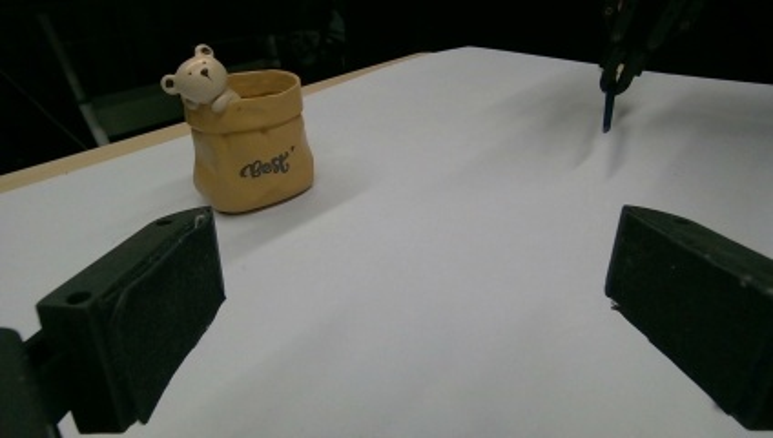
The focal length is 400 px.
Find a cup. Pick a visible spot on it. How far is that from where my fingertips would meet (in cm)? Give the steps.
Where the fingertips would meet: at (420, 245), depth ≈ 11.4 cm
Cup: at (250, 145), depth ≈ 24.8 cm
Ahead = object depth − fingertip depth = 24.8 − 11.4 = 13.4 cm
Right of the fingertips ≈ -9.5 cm
Down from the fingertips ≈ -5.4 cm
Distance = √(ahead² + right² + down²) = √(13.4² + (-9.5)² + (-5.4)²) = 17.3 cm
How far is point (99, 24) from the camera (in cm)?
140.9
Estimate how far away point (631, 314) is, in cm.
8.7
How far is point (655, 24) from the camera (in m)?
0.315
